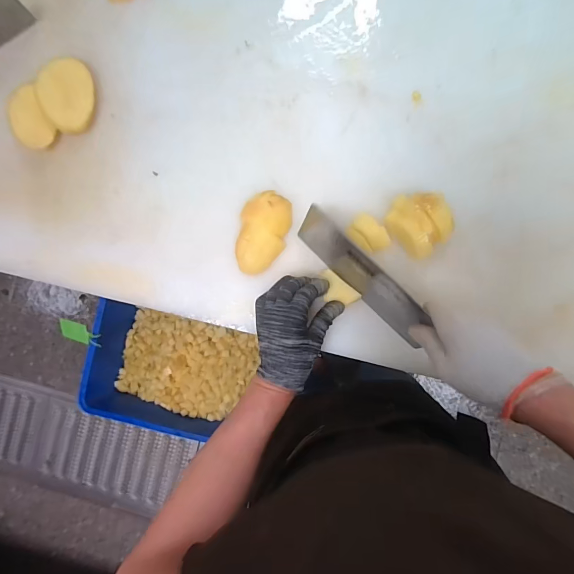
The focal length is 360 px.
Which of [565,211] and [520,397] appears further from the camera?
[565,211]

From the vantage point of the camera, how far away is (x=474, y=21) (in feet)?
1.544

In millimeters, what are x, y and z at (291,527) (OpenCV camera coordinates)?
(3, 153, 227)

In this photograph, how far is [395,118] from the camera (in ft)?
1.527

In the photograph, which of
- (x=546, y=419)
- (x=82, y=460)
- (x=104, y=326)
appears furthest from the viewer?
(x=82, y=460)

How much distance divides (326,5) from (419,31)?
12.9 cm

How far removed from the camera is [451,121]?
0.464 m

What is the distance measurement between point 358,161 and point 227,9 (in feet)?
0.906

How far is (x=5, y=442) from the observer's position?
162.6 centimetres

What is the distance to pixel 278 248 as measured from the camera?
0.460 metres

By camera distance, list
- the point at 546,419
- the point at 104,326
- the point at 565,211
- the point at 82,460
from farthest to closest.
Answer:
1. the point at 82,460
2. the point at 104,326
3. the point at 565,211
4. the point at 546,419

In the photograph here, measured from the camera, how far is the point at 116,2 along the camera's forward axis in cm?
49.2

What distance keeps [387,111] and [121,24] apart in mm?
382

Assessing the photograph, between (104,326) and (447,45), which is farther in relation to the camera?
(104,326)

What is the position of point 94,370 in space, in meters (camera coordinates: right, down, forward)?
(-0.620, 0.270, 1.152)

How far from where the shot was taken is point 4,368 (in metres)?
1.555

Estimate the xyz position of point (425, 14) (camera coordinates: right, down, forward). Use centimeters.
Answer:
(18.3, -36.0, 47.5)

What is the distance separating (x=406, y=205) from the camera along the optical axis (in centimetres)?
43.2

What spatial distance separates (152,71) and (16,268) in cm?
31.8

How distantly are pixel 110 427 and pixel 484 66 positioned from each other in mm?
1622

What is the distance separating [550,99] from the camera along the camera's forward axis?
17.97 inches

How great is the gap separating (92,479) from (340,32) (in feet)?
5.624

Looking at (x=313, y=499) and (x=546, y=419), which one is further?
(x=546, y=419)
